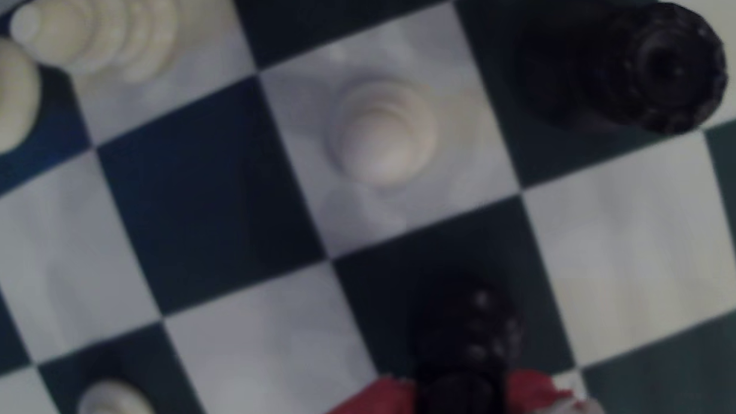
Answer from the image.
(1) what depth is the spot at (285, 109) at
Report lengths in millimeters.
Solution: Estimated at 132 millimeters.
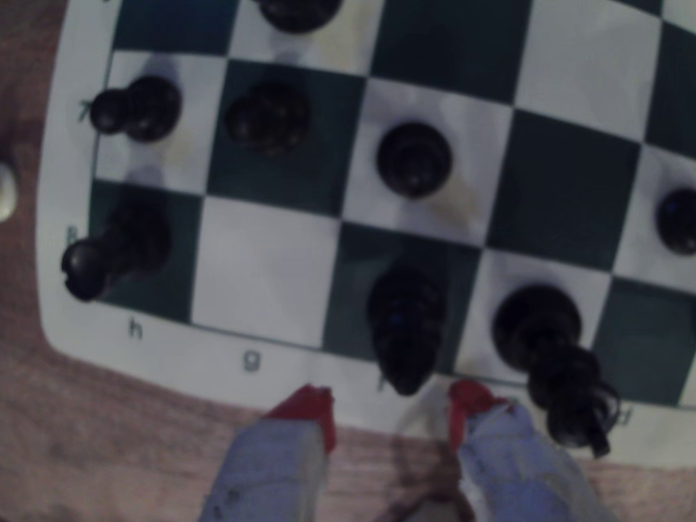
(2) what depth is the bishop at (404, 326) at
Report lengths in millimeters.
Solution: Estimated at 129 millimeters.
